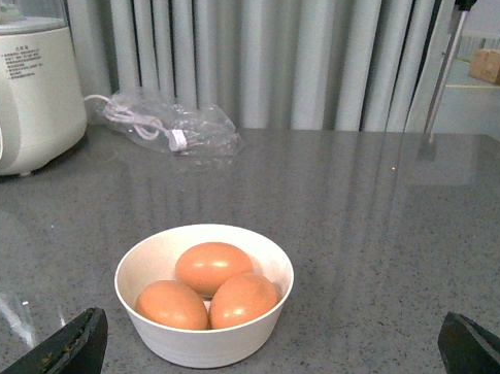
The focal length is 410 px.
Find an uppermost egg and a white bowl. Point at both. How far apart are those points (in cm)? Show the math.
Uppermost egg: at (208, 263), depth ~ 29.5 cm
White bowl: at (148, 262), depth ~ 30.1 cm
Gap across the image ~ 4.4 cm
Depth gap = 30.1 - 29.5 = 0.6 cm
Straight-line distance = sqrt(gap across the image**2 + depth gap**2) = sqrt(4.4**2 + 0.6**2) = 4.4 cm
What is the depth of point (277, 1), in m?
0.638
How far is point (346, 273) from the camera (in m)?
0.352
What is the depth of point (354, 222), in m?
0.434
